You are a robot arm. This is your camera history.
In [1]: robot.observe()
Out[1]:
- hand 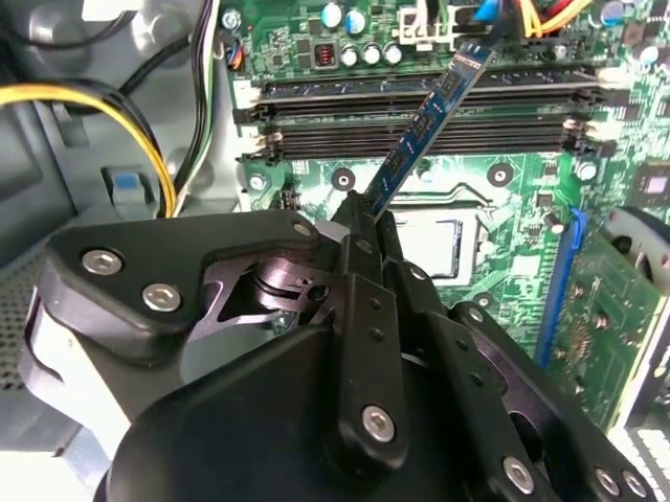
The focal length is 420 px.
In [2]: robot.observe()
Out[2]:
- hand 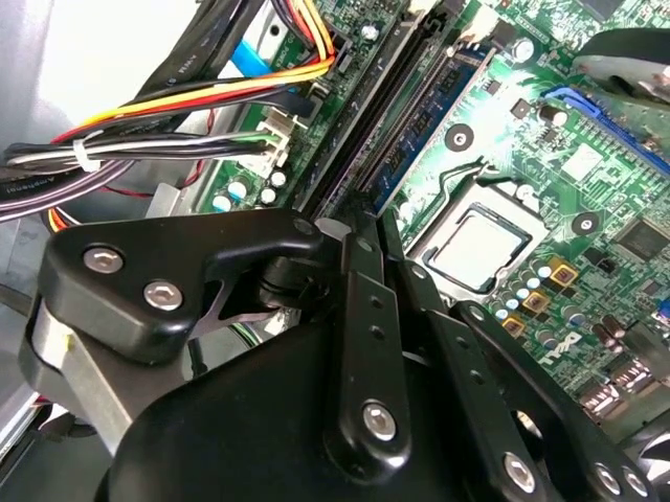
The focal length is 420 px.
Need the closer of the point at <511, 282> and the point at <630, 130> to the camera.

The point at <630, 130>.

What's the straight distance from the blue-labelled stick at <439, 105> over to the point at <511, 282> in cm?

Around 9.6 centimeters.

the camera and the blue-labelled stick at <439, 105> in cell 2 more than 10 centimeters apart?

Yep.

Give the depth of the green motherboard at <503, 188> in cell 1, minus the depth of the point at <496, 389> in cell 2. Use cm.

11.6 centimeters.

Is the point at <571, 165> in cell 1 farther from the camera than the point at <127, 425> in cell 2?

Yep.

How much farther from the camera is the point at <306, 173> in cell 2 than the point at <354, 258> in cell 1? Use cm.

5.8 centimeters.

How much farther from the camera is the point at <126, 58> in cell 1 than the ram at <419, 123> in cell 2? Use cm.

3.5 centimeters.

